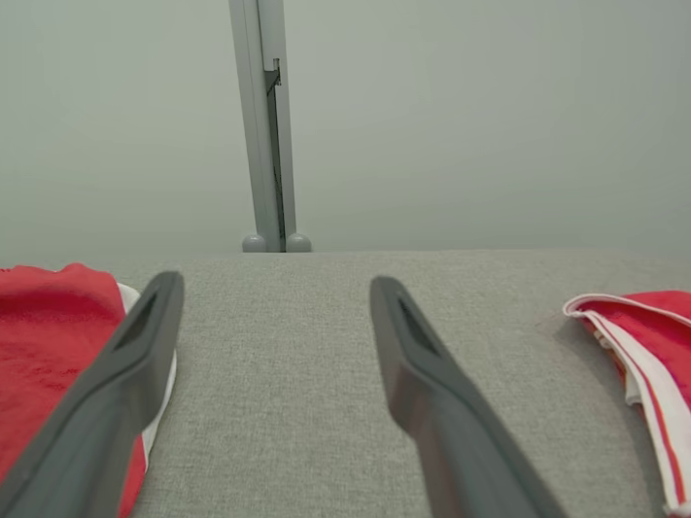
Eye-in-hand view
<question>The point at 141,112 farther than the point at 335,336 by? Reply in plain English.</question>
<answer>by 33.1 centimeters</answer>
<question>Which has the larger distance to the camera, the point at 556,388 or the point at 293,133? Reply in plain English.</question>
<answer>The point at 293,133, by depth.</answer>
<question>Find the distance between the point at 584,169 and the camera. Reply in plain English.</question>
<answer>I'd estimate 68.0 centimeters.</answer>
